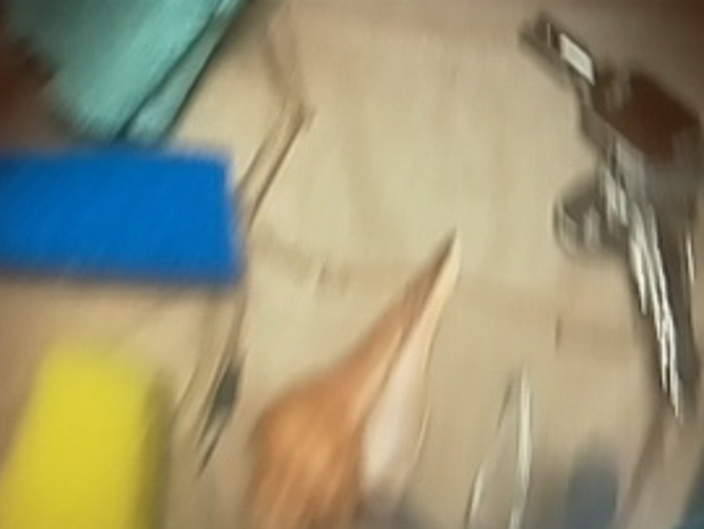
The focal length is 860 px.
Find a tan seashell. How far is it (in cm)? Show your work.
Location: (358, 457)
Edges: (335, 365), (417, 453)
Size in the image = sqrt((417 - 335)^2 + (453 - 365)^2) = 120 px
Physical size: about 2.9 cm
Distance from the camera = focal length * physical size / size in the image = 860 * 2.9 / 120 = 20.8 cm
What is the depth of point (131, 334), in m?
0.21
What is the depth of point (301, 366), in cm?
21.2
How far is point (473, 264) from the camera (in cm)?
21.2
